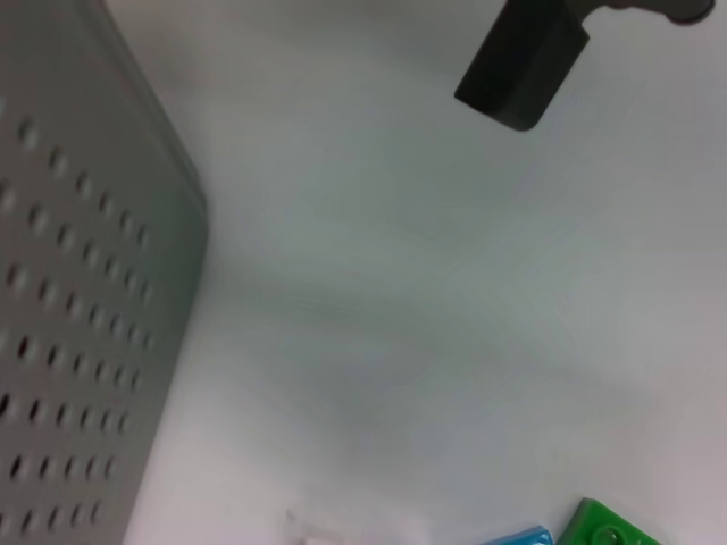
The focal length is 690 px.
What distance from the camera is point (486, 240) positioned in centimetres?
20.9

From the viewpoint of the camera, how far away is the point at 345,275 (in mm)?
209

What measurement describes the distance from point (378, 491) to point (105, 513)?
71 mm

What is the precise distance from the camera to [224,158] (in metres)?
0.220

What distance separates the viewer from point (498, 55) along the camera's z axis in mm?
121

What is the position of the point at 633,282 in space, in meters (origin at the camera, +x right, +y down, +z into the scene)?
(0.081, 0.002, 0.204)

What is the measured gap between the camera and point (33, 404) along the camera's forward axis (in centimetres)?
12.5

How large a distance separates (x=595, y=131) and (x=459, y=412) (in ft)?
0.318

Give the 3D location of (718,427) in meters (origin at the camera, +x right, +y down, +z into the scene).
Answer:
(0.100, 0.042, 0.193)

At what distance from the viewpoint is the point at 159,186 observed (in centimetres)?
16.1

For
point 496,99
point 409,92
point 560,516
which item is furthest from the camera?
point 409,92

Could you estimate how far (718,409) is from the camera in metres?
0.194

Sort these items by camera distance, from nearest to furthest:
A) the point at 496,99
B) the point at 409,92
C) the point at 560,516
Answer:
1. the point at 496,99
2. the point at 560,516
3. the point at 409,92

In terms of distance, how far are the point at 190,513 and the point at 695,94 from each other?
0.196 m

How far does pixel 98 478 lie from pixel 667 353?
0.506 ft

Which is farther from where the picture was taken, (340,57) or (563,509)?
(340,57)

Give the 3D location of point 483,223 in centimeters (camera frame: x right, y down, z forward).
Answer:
(3.9, -1.6, 21.1)

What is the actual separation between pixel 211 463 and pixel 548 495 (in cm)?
9.4

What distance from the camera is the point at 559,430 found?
19.5cm

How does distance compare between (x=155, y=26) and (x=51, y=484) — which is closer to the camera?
(x=51, y=484)

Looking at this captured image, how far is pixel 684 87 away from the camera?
0.218 m

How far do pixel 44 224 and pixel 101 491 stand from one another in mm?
73

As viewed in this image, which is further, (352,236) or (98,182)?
(352,236)
